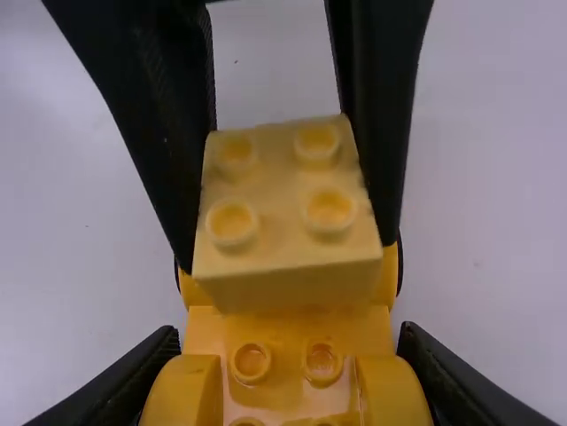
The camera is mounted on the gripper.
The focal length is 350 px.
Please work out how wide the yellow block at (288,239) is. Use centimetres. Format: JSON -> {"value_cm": 3}
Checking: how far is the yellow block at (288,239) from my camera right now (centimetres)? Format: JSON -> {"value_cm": 6}
